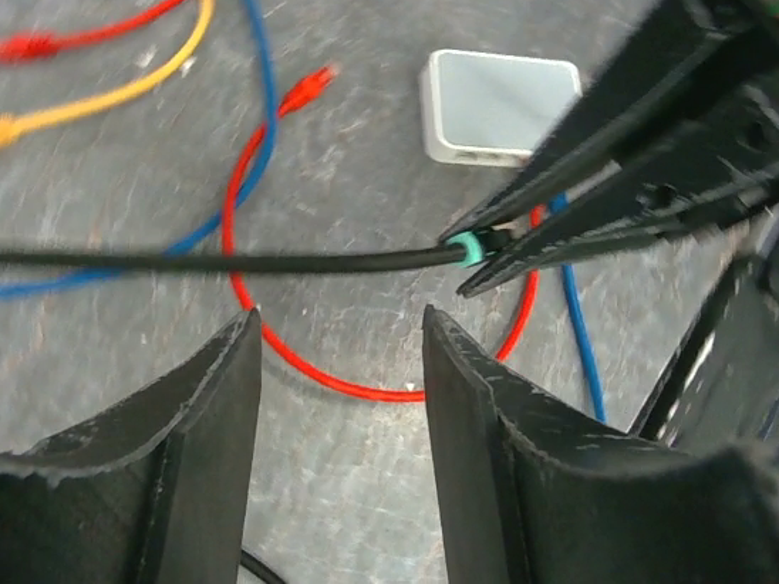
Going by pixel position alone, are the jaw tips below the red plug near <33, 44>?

Yes.

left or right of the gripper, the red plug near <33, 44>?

From what I can see, left.

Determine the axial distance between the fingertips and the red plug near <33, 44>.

The red plug near <33, 44>: 23.0 centimeters.

